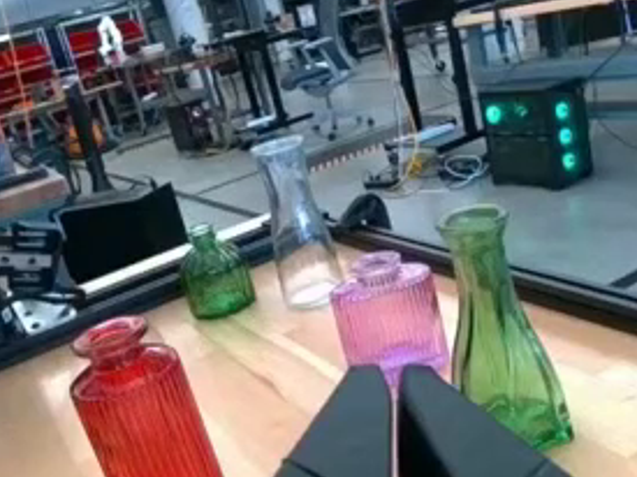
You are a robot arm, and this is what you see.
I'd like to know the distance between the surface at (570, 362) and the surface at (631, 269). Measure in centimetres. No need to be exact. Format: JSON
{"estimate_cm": 236}
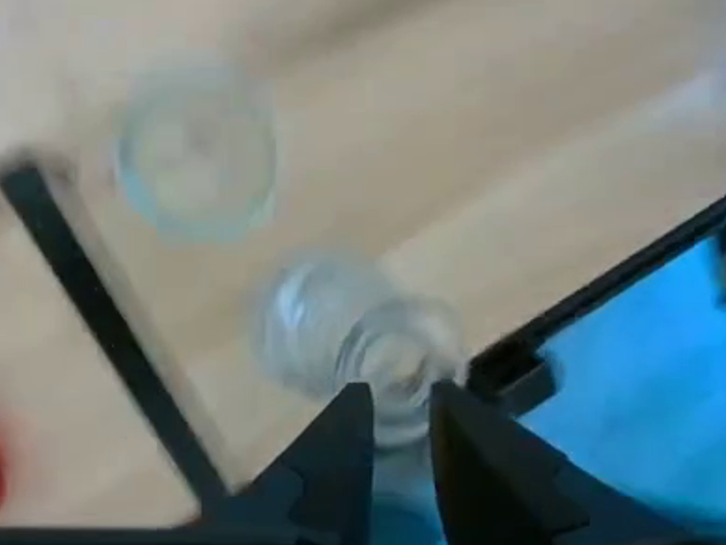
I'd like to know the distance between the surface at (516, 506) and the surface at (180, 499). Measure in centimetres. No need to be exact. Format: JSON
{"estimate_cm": 35}
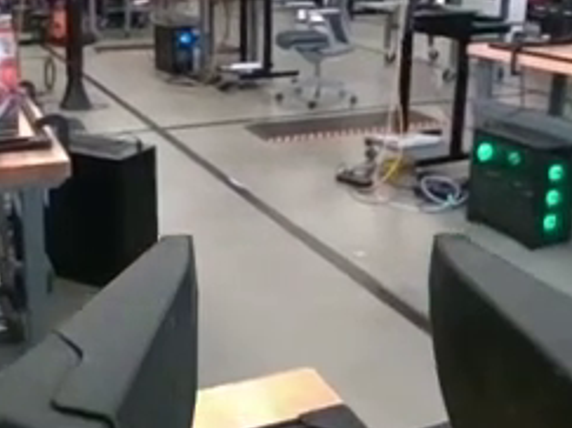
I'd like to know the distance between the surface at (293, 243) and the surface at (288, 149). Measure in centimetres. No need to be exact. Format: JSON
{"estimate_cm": 167}
